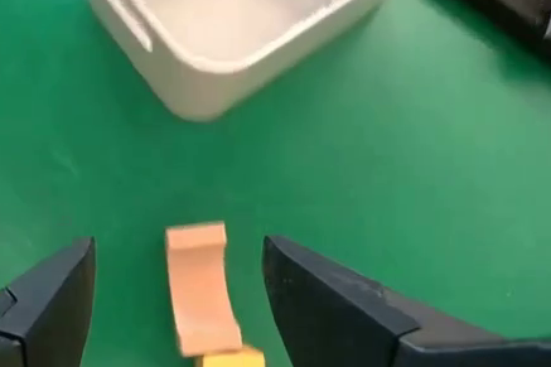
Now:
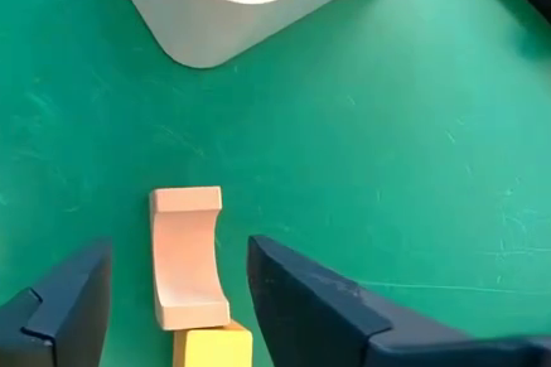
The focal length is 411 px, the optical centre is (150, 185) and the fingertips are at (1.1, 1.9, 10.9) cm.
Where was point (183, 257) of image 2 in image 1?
[197, 289]
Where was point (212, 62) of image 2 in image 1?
[208, 117]
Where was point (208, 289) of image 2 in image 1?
[221, 317]
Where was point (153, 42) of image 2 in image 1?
[159, 103]
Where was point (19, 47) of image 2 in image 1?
[44, 114]
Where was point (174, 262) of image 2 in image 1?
[189, 294]
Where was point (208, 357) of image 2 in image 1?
out of view
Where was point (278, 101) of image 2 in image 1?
[273, 144]
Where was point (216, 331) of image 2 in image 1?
[230, 355]
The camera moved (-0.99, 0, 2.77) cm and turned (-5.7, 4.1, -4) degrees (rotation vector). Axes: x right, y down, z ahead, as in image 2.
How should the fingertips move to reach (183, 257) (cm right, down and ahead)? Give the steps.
Same point in image 1: (197, 289)
Lens distortion: small
With the camera's turn undone = (197, 289) rotated by (5.7, -4.1, 4) degrees = (161, 248)
Shift in x = 161 - 183 = -22 px
Pixels from centre = 161 - 150 = 11 px
Depth = (focal length * move right - pixels from centre * move ahead) / shift = (411 * (-0.99) - 11 * 2.77) / (-22) = (-406.89 - 30.47) / (-22) = -437.36 / (-22) = 19.9 cm
Right of the camera = (x - centre x) * depth / focal length = (183 - 150) * 19.9 / 411 = 1.6 cm
Down from the camera = (y - centre y) * depth / focal length = (257 - 185) * 19.9 / 411 = 3.5 cm
From the fingertips = (right, down, depth) - fingertips = (1.6, 3.5, 19.9) - (1.1, 1.9, 10.9) = (0.5, 1.6, 9.0) cm
If I closed now, would that point be between the fingertips? no
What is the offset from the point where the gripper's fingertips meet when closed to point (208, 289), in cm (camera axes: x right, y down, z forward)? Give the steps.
Same point in image 1: (221, 317)
Lens distortion: small
With the camera's turn undone = (221, 317) rotated by (5.7, -4.1, 4) degrees = (182, 276)
Shift in x = 182 - 208 = -26 px
Pixels from centre = 182 - 150 = 32 px
Depth = (focal length * move right - pixels from centre * move ahead) / shift = (411 * (-0.99) - 32 * 2.77) / (-26) = (-406.89 - 88.64) / (-26) = -495.53 / (-26) = 19.1 cm
Right of the camera = (x - centre x) * depth / focal length = (208 - 150) * 19.1 / 411 = 2.7 cm
Down from the camera = (y - centre y) * depth / focal length = (289 - 185) * 19.1 / 411 = 4.8 cm
From the fingertips = (right, down, depth) - fingertips = (2.7, 4.8, 19.1) - (1.1, 1.9, 10.9) = (1.6, 2.9, 8.2) cm
If I closed now, would that point be between the fingertips? no
